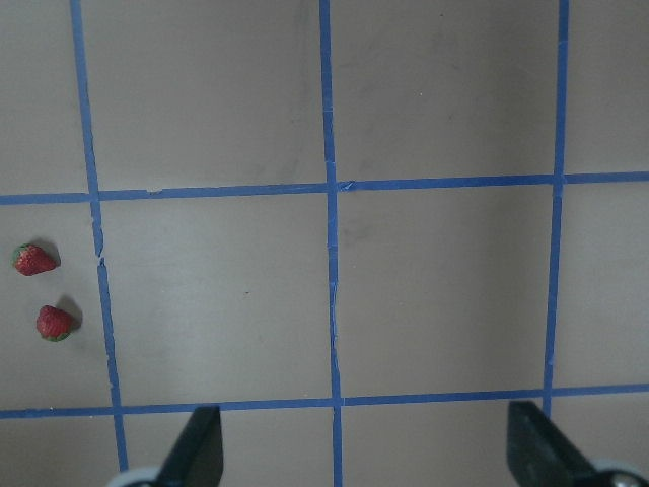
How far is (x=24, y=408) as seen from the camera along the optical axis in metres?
0.52

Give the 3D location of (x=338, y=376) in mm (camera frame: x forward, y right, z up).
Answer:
(521, 13, -146)

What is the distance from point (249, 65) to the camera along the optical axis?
0.46 metres

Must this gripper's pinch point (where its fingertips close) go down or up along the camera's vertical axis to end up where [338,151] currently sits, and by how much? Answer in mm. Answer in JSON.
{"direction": "up", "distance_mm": 152}

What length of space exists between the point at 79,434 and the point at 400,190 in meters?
0.45

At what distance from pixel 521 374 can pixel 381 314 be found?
17.3cm

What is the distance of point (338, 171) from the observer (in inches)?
18.99

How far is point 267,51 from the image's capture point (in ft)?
1.51

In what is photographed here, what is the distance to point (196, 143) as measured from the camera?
1.558 ft

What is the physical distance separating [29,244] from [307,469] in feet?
1.27

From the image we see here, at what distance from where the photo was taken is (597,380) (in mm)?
527

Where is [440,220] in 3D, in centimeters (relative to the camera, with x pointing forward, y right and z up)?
(49.3, 12.0, 2.5)

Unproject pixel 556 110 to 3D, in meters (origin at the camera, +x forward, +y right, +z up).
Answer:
(0.475, 0.232, 0.136)

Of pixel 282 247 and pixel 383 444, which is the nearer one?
pixel 282 247

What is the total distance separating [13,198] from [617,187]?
0.62 m

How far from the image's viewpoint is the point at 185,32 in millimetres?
457

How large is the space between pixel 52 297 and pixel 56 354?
0.06 m

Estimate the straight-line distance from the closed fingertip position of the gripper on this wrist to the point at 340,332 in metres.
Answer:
0.35

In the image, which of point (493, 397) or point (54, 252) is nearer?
point (54, 252)

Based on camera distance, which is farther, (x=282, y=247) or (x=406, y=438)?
(x=406, y=438)

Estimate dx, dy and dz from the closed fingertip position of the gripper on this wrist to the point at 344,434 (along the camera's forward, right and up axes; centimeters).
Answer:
(37.3, 0.8, -15.7)

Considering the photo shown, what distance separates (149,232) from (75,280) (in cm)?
9.5

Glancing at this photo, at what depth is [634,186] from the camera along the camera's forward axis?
490 mm

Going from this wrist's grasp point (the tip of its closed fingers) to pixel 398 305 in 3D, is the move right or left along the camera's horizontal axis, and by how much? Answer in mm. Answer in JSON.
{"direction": "right", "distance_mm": 65}

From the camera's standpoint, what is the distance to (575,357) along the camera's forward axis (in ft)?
1.71
